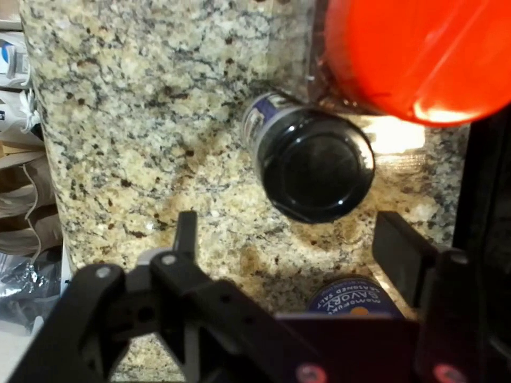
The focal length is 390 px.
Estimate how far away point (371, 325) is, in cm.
9.5
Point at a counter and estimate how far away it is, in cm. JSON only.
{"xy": [129, 133], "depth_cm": 25.4}
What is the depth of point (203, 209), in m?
0.271
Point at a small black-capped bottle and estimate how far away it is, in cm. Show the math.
Pixel: (312, 163)
Edge pixels: (280, 211), (324, 111)
Span in pixels = sqrt((324 - 280)^2 + (211 - 111)^2) = 109 px
Real span: about 4.1 cm
Depth = focal length * real span / span in pixels = 390 * 4.1 / 109 = 14.7 cm
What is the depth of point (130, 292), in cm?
11.1
